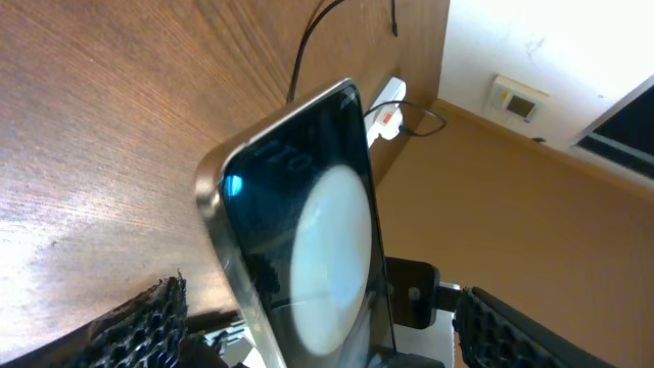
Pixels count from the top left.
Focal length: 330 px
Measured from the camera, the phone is 74 mm away.
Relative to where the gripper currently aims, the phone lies 9 mm left and 39 mm up.
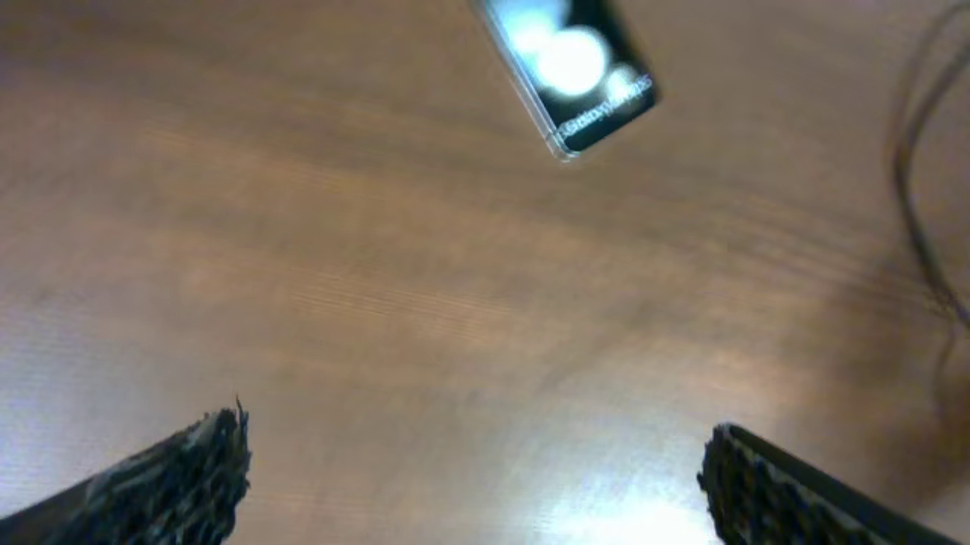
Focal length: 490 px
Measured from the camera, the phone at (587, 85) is 271 mm away.
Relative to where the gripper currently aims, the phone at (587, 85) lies 56 mm right and 46 mm up.
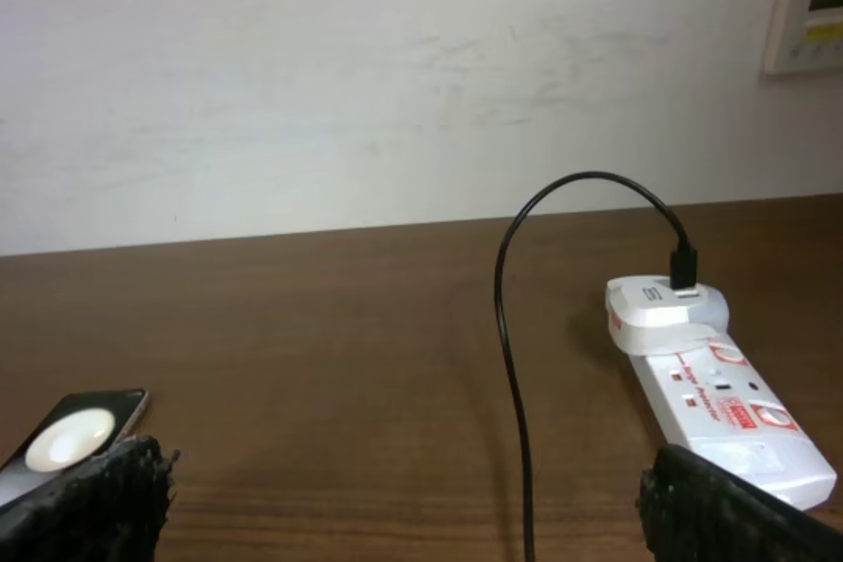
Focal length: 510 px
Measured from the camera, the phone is 365 mm away.
